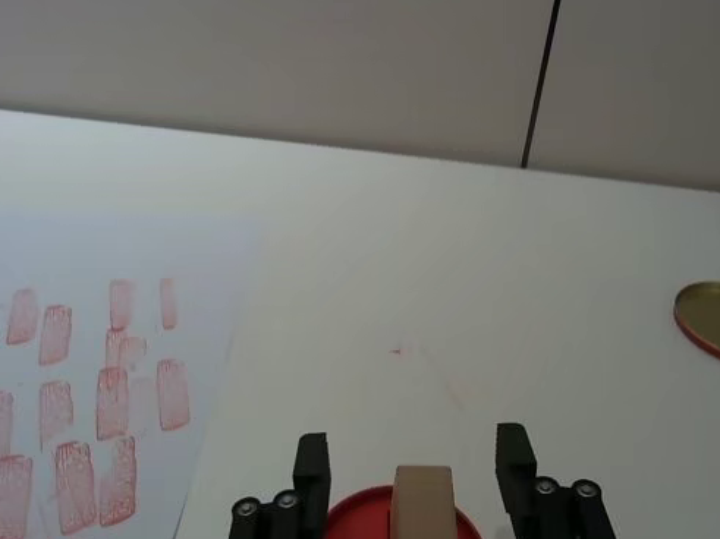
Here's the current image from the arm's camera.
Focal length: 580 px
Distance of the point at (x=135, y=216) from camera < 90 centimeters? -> Yep.
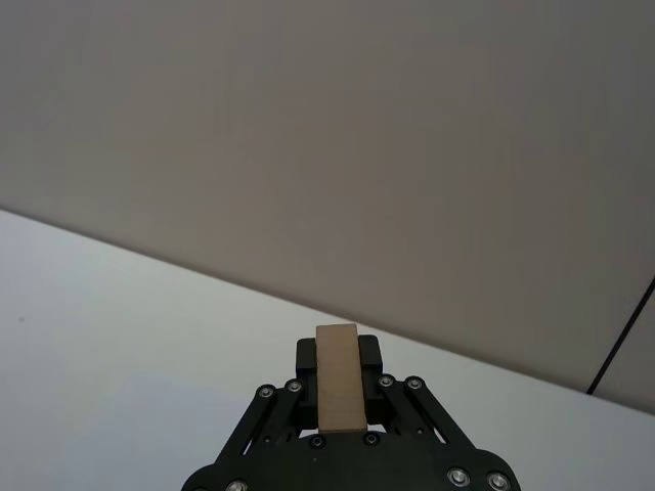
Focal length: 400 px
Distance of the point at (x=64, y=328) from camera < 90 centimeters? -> Yep.
